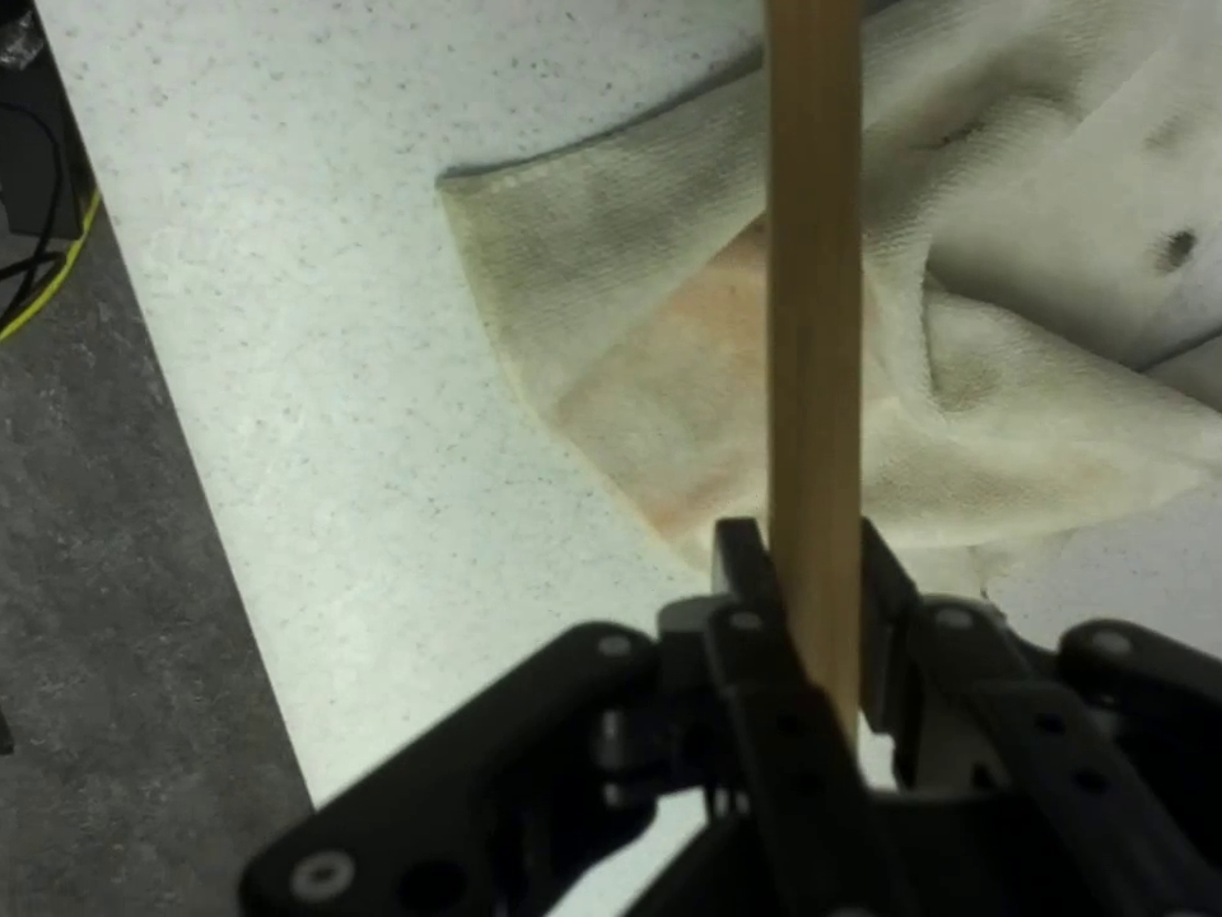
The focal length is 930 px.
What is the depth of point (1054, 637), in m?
0.423
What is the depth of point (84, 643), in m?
1.417
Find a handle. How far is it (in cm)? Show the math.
Position in the image: (812, 320)
Edges: (767, 375), (860, 375)
Apparent span = 860 - 767 = 93 px
Actual span ≈ 1.4 cm
Depth = focal length * actual span / apparent span = 930 * 1.4 / 93 = 14.0 cm
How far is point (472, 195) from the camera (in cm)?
25.8
